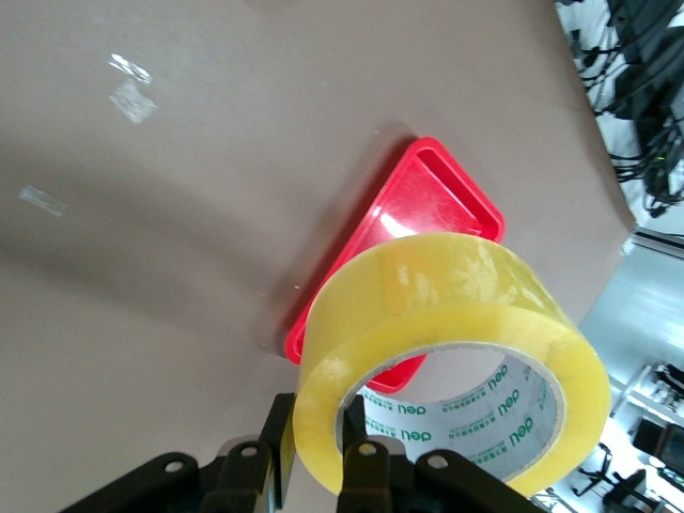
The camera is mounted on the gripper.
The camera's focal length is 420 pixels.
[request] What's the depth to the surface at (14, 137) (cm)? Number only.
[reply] 32.4
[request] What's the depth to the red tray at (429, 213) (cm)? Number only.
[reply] 61.0
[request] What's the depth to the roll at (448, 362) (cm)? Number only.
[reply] 78.4
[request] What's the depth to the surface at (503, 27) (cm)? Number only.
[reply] 56.1
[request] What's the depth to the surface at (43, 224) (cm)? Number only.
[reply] 35.6
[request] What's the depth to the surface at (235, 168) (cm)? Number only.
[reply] 43.1
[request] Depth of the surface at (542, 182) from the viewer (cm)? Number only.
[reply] 75.0
